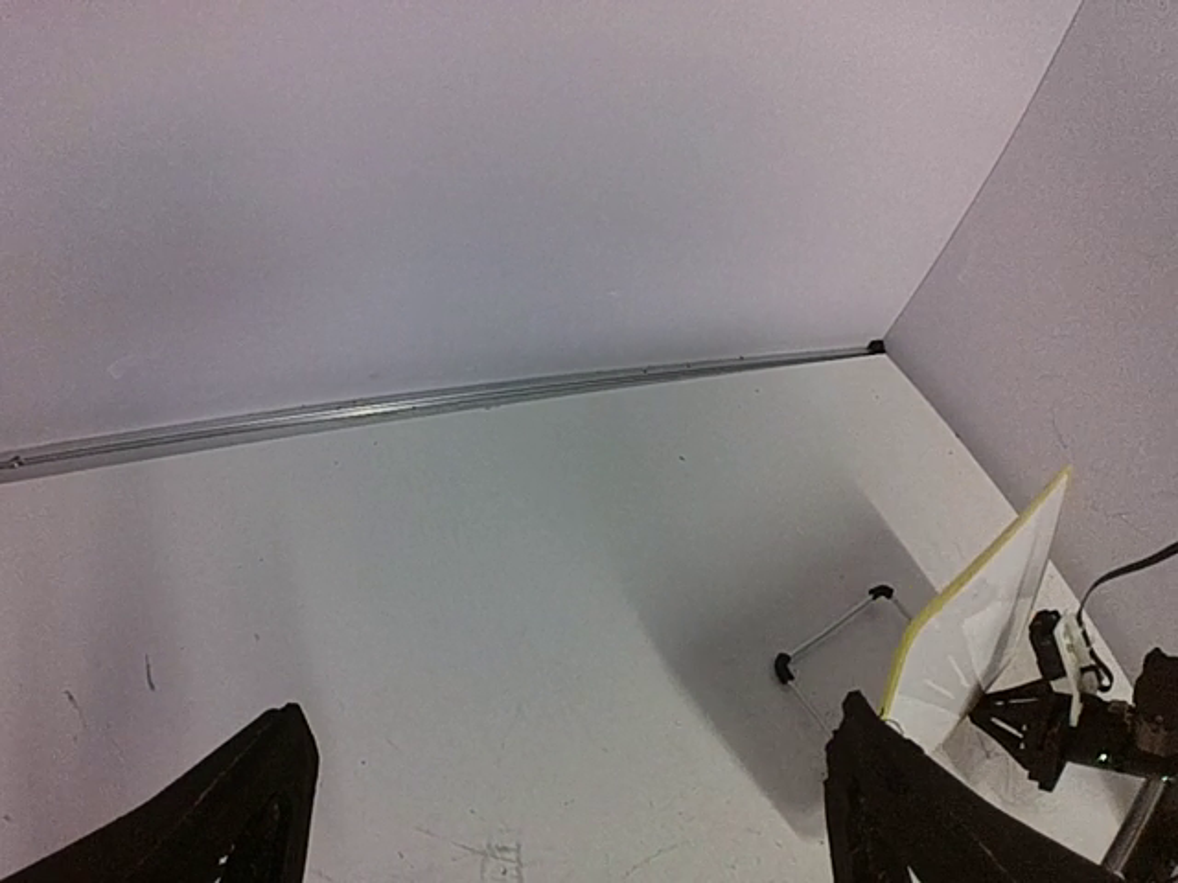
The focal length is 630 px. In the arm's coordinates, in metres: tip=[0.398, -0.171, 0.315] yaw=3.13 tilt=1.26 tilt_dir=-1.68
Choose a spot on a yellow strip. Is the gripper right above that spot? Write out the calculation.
Yellow strip: at (959, 584)
Where the gripper would land: (434, 878)
Offset right in the picture ≈ 0.259 m
Offset up in the picture ≈ 0.127 m
Picture right, in the arm's axes = (cos(yaw), sin(yaw)) = (cos(3.13), sin(3.13)) = (-1.000, 0.012)
Picture up, in the arm's axes = (-sin(yaw), cos(yaw)) = (-0.012, -1.000)
Move = offset right × picture right + offset up × picture up = 0.259 × (-1.000, 0.012) + 0.127 × (-0.012, -1.000) = (-0.261, -0.124) m
New position = tip + move = (0.398, -0.171) + (-0.261, -0.124) = (0.137, -0.295) m
Length of the move = √((-0.261)² + (-0.124)²) = 0.289 m
Lined up (within 0.02 m)? 0.289 ≥ 0.02, so no
